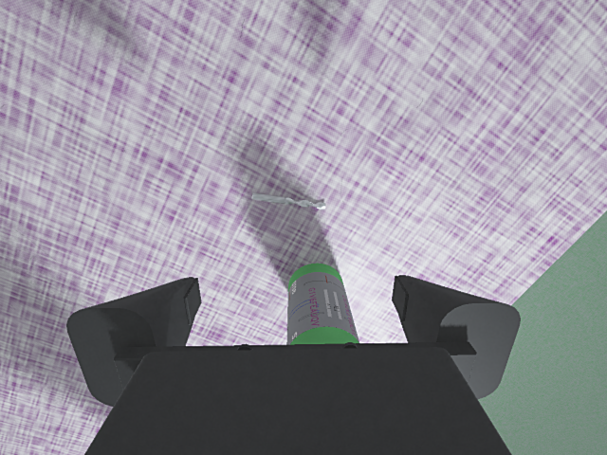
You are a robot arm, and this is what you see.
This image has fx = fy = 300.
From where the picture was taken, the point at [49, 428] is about 14 in away.
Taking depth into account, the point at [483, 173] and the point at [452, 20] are 4 in apart.
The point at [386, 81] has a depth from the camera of 8 in.
